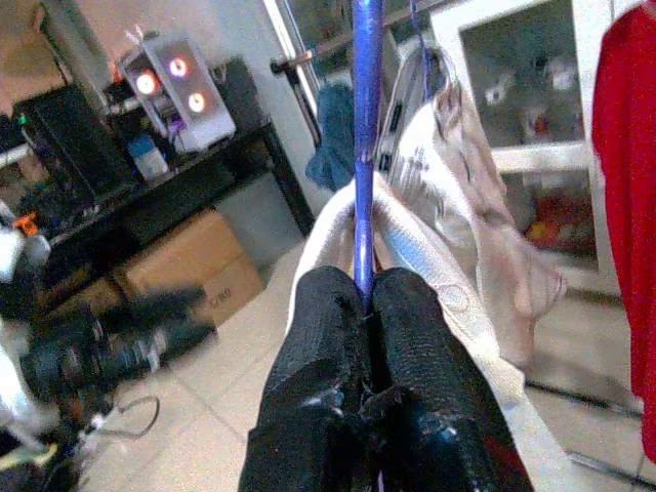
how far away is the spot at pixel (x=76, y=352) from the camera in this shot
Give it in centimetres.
23.0 centimetres
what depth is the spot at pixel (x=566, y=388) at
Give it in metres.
0.909 metres
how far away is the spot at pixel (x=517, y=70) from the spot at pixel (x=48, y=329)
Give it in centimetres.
104.2 centimetres
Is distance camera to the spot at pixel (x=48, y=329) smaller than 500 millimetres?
Yes
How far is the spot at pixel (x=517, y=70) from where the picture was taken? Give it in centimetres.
96.3 centimetres
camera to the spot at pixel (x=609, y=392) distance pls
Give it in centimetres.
86.9 centimetres
